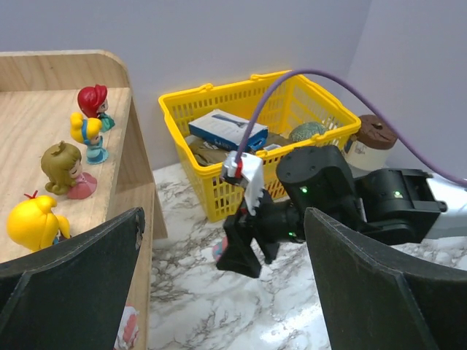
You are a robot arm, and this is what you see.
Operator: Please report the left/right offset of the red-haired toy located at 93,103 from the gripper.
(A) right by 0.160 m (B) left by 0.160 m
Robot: (B) left by 0.160 m
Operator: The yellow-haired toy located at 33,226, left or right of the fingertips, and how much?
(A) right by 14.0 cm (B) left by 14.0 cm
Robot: (B) left by 14.0 cm
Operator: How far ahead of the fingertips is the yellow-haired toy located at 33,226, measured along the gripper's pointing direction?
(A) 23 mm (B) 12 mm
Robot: (A) 23 mm
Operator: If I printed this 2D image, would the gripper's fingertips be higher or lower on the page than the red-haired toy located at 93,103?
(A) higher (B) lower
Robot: (B) lower
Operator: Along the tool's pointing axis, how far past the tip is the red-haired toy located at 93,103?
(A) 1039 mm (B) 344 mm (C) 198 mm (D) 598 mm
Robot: (C) 198 mm
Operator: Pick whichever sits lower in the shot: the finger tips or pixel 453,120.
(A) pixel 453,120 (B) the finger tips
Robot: (B) the finger tips
